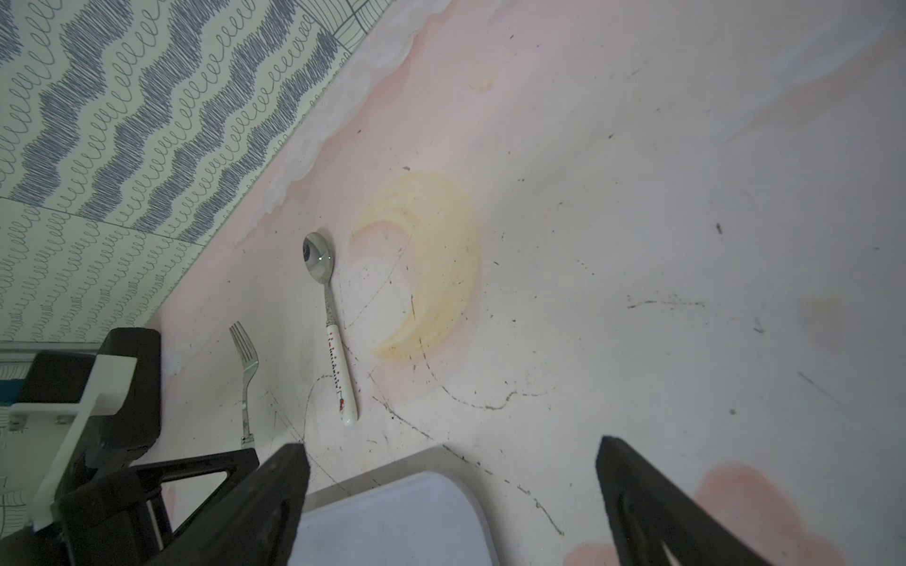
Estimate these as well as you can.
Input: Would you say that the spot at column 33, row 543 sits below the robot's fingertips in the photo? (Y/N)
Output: Y
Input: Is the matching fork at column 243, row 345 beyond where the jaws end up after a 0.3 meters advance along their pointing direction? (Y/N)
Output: N
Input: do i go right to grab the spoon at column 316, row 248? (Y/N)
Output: N
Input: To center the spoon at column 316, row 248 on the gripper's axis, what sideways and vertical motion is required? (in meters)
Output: left: 0.133 meters / down: 0.028 meters
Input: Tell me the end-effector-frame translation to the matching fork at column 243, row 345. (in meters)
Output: left: 0.255 meters / down: 0.156 meters / forward: 0.250 meters
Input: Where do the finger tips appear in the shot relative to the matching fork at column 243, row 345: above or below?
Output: below
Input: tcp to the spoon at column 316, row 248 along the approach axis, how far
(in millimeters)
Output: 228 millimeters
